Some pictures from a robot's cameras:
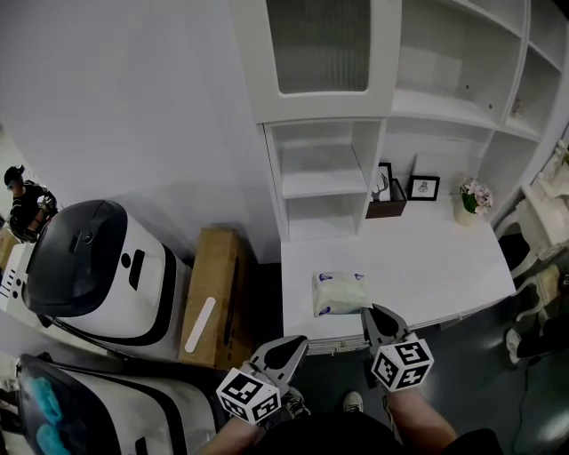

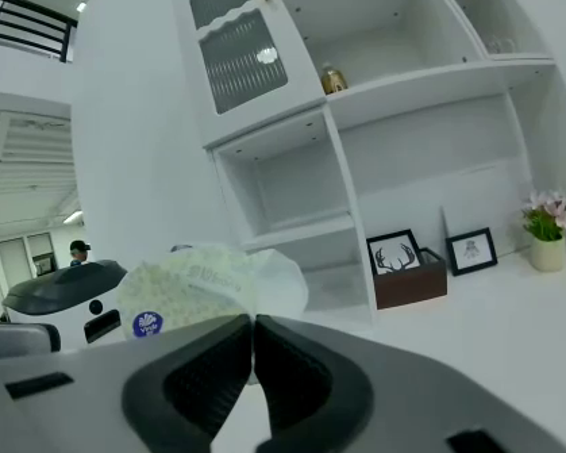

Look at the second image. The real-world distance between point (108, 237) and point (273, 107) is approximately 127.0 cm.
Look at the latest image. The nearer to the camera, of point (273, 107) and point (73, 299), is point (273, 107).
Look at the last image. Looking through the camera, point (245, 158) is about 58.0 cm away.
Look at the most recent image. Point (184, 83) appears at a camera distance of 71.0 cm.
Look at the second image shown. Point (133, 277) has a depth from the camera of 13.3 cm.
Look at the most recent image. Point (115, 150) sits 87.9 cm from the camera.
